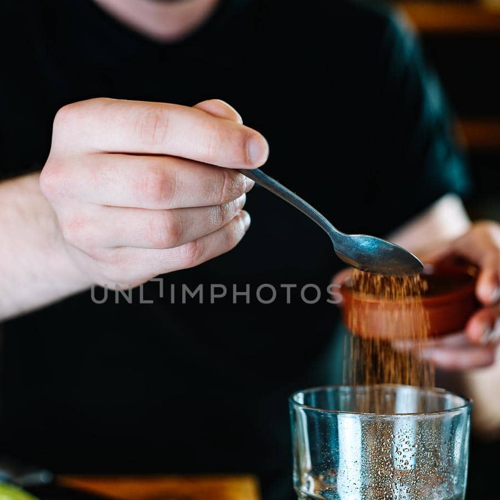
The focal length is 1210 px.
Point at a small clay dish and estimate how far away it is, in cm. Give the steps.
Position in the image: (402, 320)
Edge pixels: (345, 323), (474, 292)
Apparent span = √((474 - 345)² + (323 - 292)²) = 133 px
Physical span ≈ 8.3 cm
Distance = focal length · physical span / apparent span = 1210 · 8.3 / 133 = 75.5 cm
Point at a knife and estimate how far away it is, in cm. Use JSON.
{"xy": [77, 499], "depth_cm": 83.8}
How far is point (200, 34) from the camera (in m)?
1.076
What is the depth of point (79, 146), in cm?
64.4
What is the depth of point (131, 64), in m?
1.067
